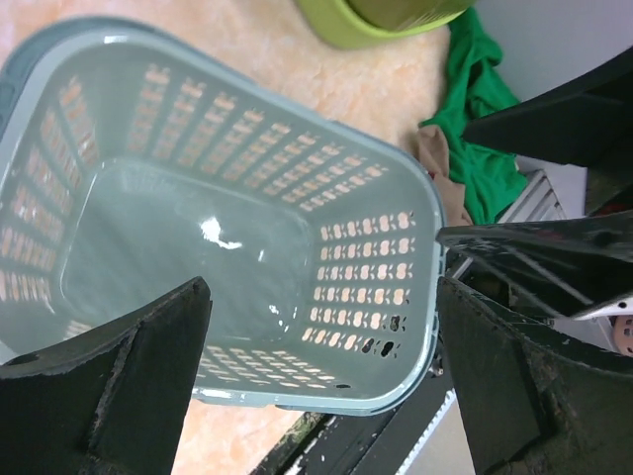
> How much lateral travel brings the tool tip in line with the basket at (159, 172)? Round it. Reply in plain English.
The lateral shift required before the jaws line up with the basket at (159, 172) is 6 inches left.
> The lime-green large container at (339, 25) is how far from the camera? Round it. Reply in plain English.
The picture puts the lime-green large container at (339, 25) at a depth of 17 inches.
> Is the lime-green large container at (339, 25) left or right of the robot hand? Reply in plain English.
To bring the tool in line with the lime-green large container at (339, 25), nudge it right.
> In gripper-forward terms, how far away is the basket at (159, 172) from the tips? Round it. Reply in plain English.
Along the gripper's pointing direction, the basket at (159, 172) lies ahead of the fingertips by 8 inches.
